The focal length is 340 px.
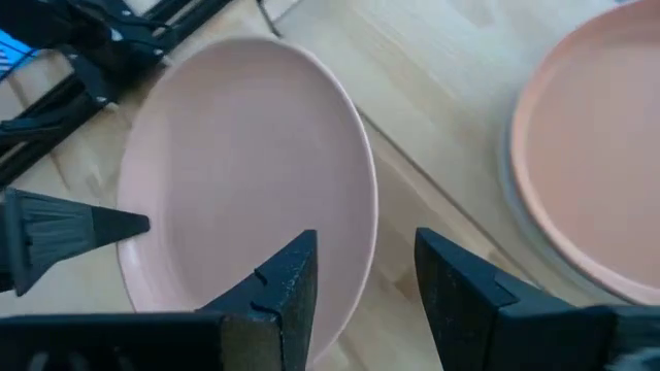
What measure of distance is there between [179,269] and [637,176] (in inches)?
11.99

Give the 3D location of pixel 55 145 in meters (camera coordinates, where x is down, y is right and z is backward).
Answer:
(-0.061, -0.425, -0.500)

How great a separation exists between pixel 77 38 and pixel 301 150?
0.407 meters

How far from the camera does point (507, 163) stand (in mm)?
233

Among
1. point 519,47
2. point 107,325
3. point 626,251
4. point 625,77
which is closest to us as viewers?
point 107,325

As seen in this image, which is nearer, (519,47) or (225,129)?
(225,129)

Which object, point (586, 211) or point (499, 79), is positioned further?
point (499, 79)

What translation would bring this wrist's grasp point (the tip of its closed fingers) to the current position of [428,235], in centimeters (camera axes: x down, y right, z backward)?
(-0.4, 1.6, 1.1)

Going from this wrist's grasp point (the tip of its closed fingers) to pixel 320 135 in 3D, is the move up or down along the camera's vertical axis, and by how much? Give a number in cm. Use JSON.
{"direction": "up", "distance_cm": 4.6}

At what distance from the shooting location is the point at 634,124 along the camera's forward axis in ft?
0.685

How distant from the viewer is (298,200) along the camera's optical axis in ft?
0.637

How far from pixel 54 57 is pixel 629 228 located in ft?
2.542

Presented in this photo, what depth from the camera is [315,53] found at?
28.9 cm

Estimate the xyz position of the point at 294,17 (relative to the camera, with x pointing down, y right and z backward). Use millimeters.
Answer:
(-154, -38, -303)

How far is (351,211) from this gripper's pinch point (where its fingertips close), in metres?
0.059

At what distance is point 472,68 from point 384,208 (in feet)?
0.602

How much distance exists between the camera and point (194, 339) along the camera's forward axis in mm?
35

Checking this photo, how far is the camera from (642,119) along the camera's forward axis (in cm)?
20.9

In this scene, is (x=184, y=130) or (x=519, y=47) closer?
(x=184, y=130)

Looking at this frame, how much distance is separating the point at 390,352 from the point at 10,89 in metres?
0.714

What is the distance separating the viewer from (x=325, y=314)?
0.172 m

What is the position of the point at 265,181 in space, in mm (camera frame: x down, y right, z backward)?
(-3, -44, -209)

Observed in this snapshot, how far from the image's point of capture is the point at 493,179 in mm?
232

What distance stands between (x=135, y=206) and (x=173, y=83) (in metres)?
0.093

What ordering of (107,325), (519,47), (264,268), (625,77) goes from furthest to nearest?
1. (519,47)
2. (625,77)
3. (264,268)
4. (107,325)

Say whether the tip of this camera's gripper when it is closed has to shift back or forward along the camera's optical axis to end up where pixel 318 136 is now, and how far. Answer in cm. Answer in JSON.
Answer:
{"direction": "forward", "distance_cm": 7.3}

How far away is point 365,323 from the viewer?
0.360m
